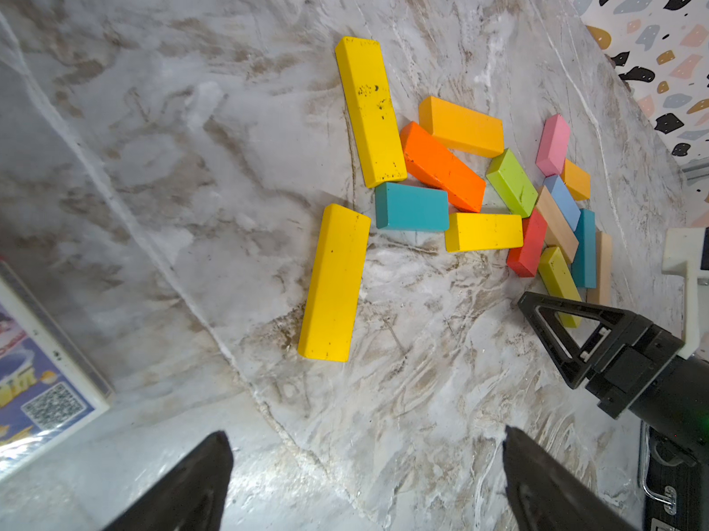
Can you tell how far the spot at pixel (541, 483) is from the camera?
a) 6.9 cm
b) 12.1 cm
a

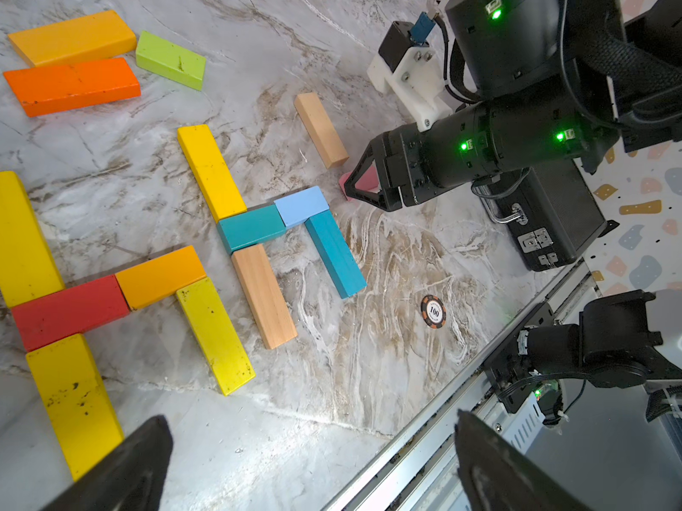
Can you tell how far the green block at (170, 58) is from the camera?
a) 27.6 cm
b) 7.0 cm
c) 13.9 cm
a

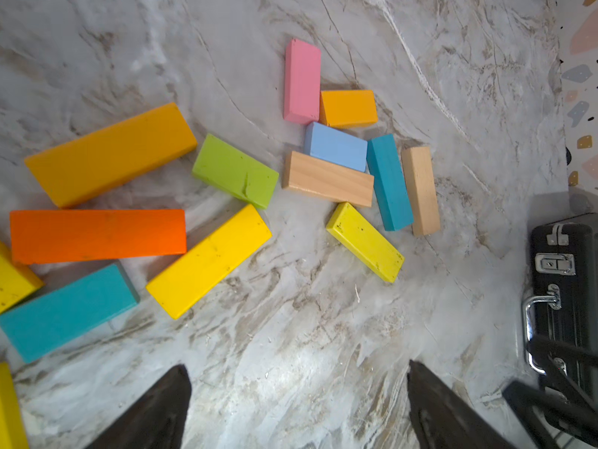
Can you tell how far the teal block at (67, 311) is from the camera?
a) 14.7 cm
b) 8.4 cm
a

